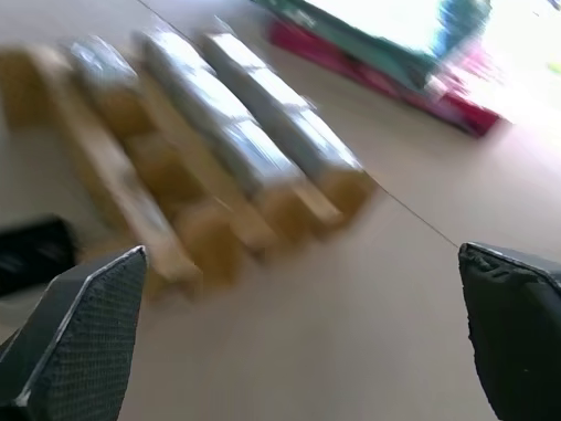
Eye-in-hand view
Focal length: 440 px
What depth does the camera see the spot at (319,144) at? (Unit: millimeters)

255 mm

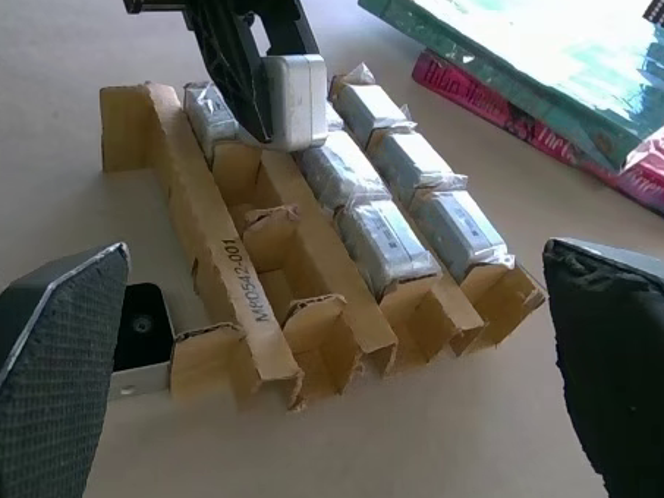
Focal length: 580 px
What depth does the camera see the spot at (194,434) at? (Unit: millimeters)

227 mm

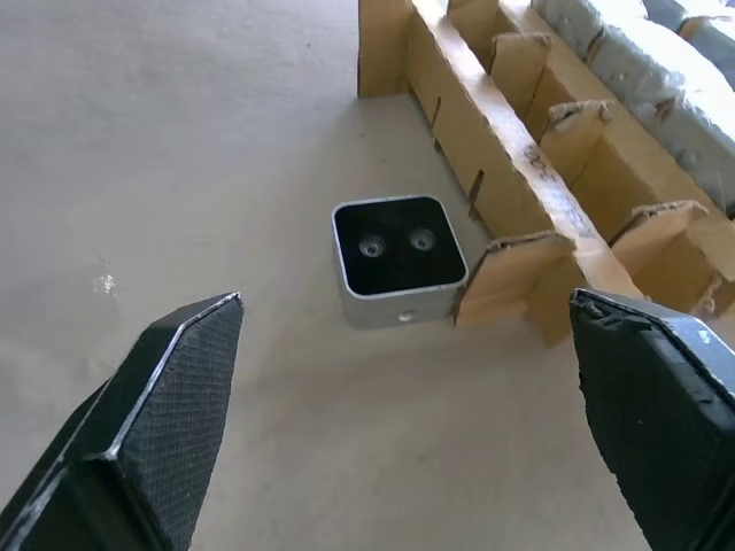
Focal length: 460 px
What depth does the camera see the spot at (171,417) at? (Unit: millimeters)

68 mm

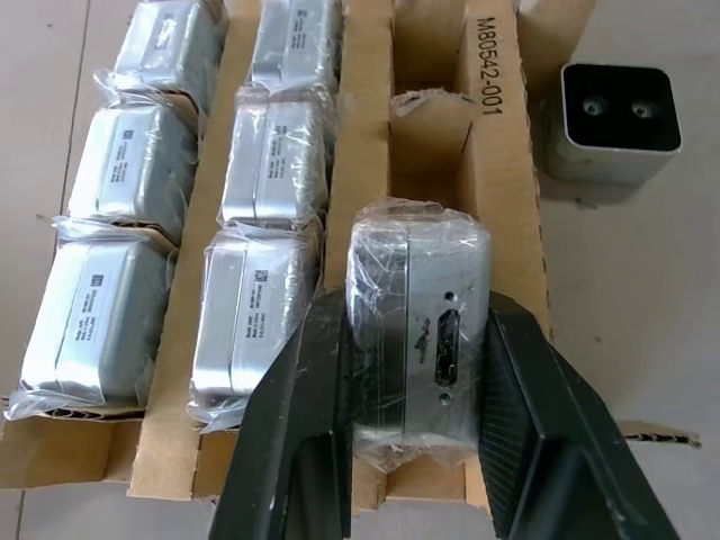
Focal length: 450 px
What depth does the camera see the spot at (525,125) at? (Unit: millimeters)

139 mm

